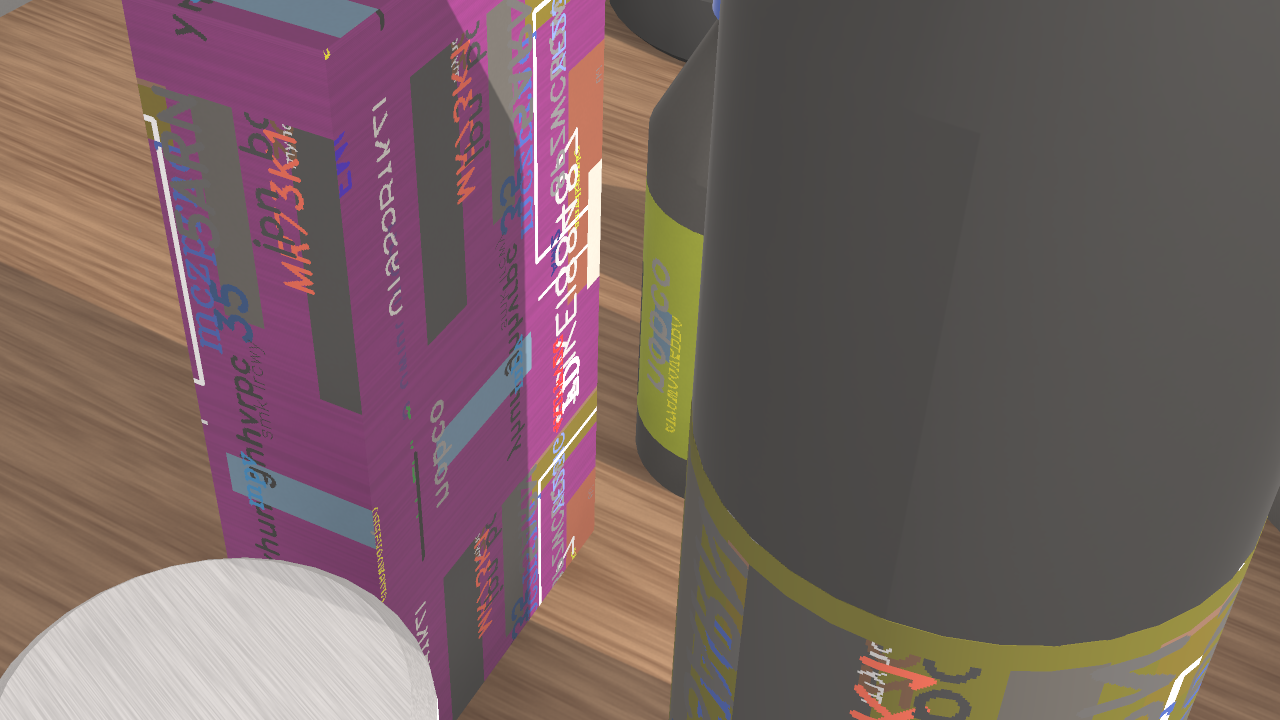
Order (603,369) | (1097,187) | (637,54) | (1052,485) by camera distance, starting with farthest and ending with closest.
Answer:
(637,54)
(603,369)
(1052,485)
(1097,187)

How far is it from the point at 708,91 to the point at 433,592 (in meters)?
0.133

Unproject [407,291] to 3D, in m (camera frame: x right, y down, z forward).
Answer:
(-0.043, -0.013, 0.302)

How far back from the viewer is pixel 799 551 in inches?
8.82

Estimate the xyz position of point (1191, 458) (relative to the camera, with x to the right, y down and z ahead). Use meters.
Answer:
(0.068, 0.012, 0.200)

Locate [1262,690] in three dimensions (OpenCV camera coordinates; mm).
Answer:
(157, 83, 411)

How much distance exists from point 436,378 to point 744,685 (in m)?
0.104

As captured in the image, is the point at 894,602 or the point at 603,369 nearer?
the point at 894,602

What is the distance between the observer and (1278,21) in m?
0.167

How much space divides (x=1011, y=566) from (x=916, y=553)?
1.2cm

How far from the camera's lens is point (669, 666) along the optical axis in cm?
41.0

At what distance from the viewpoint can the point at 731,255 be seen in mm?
213

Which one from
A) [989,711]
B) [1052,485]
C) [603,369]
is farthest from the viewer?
[603,369]

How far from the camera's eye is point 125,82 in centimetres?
61.5

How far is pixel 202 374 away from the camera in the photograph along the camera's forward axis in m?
0.317

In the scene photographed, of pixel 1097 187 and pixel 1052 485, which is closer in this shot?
pixel 1097 187

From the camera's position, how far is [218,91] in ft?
0.880

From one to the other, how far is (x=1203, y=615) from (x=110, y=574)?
11.65 inches

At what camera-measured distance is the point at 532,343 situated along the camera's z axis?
1.195 feet

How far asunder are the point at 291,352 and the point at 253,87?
0.056 m

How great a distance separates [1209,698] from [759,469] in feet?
0.770

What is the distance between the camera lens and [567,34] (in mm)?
330
